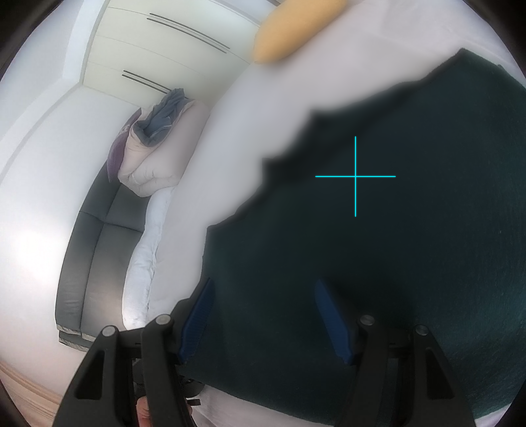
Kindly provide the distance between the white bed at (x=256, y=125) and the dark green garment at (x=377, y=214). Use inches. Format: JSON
{"answer_in": 14.3}
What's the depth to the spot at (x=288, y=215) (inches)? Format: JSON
{"answer_in": 7.4}
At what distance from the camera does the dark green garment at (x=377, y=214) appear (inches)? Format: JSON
{"answer_in": 4.6}
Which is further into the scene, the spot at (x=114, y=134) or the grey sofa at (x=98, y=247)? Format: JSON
{"answer": "spot at (x=114, y=134)"}
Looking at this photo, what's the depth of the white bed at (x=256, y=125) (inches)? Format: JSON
{"answer_in": 15.7}
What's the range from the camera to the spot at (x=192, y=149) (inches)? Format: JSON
{"answer_in": 41.5}
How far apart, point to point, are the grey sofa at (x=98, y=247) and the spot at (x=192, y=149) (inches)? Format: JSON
{"answer_in": 37.4}
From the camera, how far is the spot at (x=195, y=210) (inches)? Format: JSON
{"answer_in": 20.6}
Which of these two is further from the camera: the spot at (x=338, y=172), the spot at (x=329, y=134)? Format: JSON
{"answer": "spot at (x=329, y=134)"}
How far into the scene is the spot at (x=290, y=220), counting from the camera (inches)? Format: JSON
{"answer_in": 7.3}
